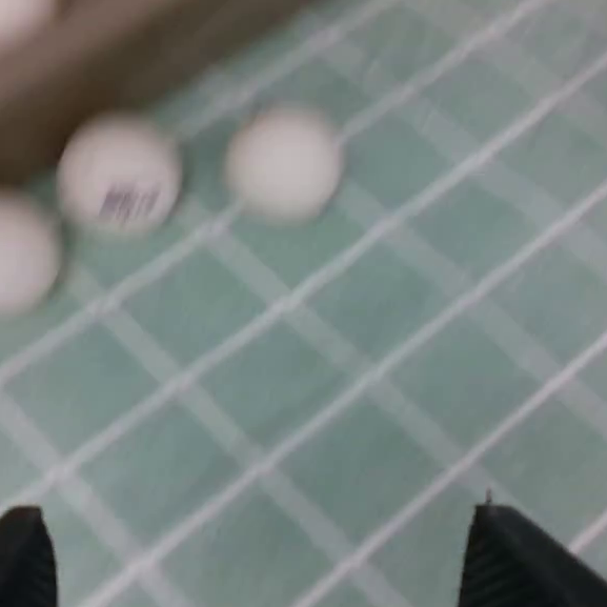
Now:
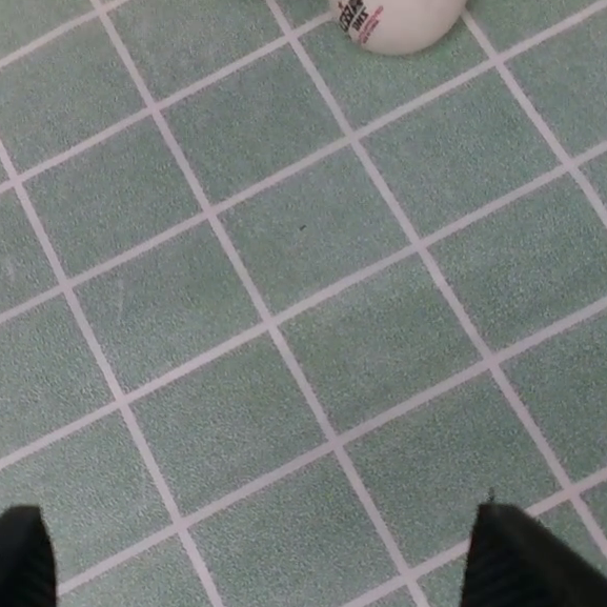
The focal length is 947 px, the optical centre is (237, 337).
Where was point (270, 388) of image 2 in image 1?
out of view
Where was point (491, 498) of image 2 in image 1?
on the gripper
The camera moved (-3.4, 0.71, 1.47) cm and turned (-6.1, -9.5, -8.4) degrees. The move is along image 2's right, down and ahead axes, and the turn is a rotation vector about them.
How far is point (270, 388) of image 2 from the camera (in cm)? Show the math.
Match in image 1: out of view, so can't triangulate
Estimated depth ≈ 26.6 cm
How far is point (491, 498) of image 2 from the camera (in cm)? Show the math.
Match in image 1: it moves with the camera, so can't triangulate
Estimated depth ≈ 25.1 cm
